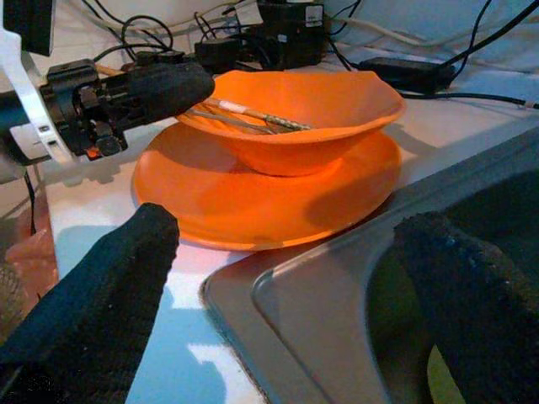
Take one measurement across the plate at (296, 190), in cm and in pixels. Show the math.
Physical span ≈ 19.5 cm
Opposite edges: (133, 183), (389, 194)
Apparent span = sqrt((389 - 133)^2 + (194 - 183)^2) = 256 px
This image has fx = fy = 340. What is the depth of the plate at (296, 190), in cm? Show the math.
Distance = focal length * physical span / apparent span = 340 * 19.5 / 256 = 25.9 cm
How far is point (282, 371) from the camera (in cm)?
14.5
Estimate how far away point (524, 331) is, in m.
0.061
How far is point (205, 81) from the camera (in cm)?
24.5
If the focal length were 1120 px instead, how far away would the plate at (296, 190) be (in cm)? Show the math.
Distance = focal length * physical span / apparent span = 1120 * 19.5 / 256 = 85.3 cm
